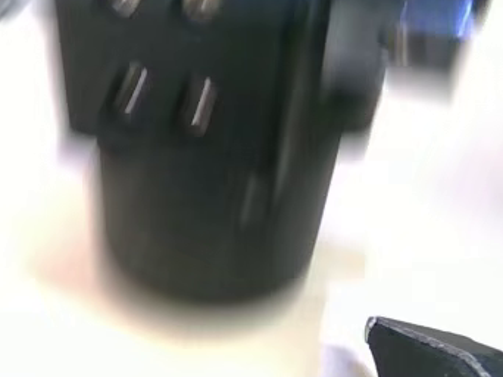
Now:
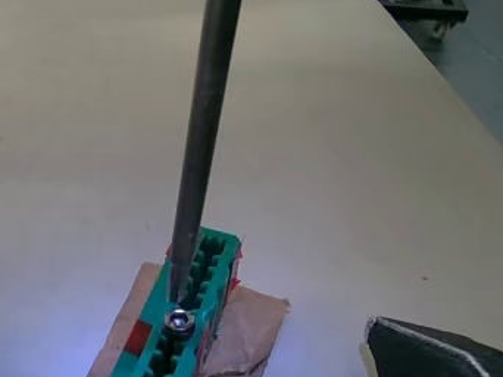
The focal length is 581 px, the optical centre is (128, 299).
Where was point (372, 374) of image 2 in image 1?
moved
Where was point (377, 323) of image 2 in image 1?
on the gripper
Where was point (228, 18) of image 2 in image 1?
on the gripper
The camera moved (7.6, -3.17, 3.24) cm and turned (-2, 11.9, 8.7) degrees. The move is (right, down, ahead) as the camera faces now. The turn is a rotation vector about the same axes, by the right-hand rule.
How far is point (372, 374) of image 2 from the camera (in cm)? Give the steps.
Same point in image 1: it moved, so can't triangulate
Depth by eye ~ 9.8 cm
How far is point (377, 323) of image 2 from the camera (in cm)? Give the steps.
Same point in image 1: it moves with the camera, so can't triangulate
Depth by eye ~ 9.8 cm
